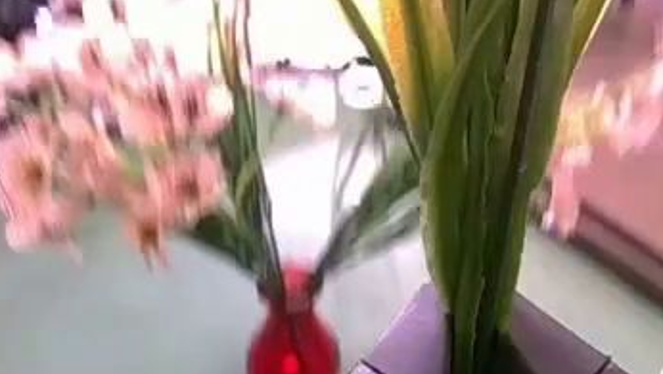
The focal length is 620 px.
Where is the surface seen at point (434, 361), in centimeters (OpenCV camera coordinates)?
(1.2, 2.1, 7.3)

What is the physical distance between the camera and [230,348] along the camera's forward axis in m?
0.513

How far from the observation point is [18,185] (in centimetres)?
25.7

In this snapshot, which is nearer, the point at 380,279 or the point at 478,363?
the point at 478,363

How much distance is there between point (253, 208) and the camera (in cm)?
38.8

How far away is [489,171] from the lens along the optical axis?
3.58 inches

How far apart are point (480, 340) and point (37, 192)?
218 millimetres

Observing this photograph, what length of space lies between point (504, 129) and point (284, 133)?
698mm

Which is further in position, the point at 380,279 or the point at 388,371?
the point at 380,279

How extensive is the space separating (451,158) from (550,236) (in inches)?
22.17

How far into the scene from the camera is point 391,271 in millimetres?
580

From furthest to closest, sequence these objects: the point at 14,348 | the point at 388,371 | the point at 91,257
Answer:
the point at 91,257 → the point at 14,348 → the point at 388,371

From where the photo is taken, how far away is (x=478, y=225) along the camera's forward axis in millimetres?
91

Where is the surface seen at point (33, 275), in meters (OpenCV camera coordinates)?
(-0.259, 0.078, 0.585)

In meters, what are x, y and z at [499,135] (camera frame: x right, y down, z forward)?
(0.025, -0.008, 0.090)

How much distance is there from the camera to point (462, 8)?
0.296 feet

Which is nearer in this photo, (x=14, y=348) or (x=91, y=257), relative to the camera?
(x=14, y=348)

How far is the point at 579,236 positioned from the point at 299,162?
1.054 ft

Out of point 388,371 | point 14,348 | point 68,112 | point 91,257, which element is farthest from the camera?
point 91,257

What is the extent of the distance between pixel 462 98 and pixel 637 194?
2.300 meters

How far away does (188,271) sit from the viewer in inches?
23.08

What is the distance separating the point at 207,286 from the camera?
0.570m

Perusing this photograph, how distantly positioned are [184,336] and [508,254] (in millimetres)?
470
